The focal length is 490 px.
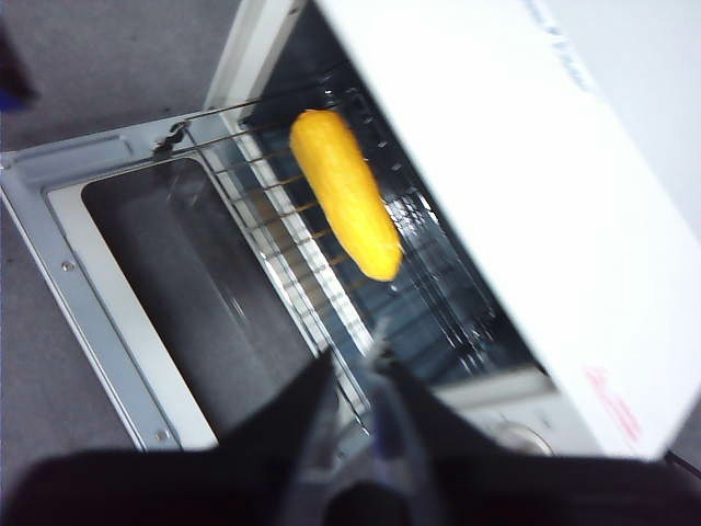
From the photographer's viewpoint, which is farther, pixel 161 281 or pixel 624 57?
pixel 624 57

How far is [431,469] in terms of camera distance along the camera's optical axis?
76mm

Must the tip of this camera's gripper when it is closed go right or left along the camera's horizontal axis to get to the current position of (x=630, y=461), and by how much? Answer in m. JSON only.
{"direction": "right", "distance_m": 0.032}

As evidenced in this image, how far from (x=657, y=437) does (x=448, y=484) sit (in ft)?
0.854

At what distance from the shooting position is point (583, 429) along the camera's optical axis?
0.830 ft

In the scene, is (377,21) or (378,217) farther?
(378,217)

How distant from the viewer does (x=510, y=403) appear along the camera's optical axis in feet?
0.931

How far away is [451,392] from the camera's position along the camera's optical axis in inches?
12.70

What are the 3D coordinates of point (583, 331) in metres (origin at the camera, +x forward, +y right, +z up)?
(0.271, 0.122, -0.038)

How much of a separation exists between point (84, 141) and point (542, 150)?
31.7cm

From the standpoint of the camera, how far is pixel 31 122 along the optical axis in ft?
1.215

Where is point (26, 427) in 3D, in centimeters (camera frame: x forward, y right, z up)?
(30.4, -20.5, -10.3)

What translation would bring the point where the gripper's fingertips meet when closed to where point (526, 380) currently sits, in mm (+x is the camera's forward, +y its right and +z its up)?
(134, 91, -39)

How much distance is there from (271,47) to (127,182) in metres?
0.158

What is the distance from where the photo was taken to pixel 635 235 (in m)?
0.332

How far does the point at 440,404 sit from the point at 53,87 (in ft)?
1.379

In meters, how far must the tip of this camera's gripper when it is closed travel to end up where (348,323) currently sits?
0.265

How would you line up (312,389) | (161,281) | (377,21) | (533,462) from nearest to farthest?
1. (533,462)
2. (312,389)
3. (377,21)
4. (161,281)

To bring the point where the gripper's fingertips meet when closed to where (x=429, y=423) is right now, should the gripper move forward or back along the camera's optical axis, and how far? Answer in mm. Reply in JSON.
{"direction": "back", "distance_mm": 45}

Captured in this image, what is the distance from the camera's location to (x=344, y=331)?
408 mm

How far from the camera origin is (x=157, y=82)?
43.0 cm

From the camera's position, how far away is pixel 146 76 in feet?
1.402

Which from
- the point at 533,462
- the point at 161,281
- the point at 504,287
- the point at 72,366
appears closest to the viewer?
the point at 533,462

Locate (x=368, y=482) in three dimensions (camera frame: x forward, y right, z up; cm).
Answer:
(12.5, 0.2, -5.6)

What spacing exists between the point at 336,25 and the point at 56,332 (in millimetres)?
266

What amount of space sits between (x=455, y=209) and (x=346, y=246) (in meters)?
0.110

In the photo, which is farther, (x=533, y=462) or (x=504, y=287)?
(x=504, y=287)
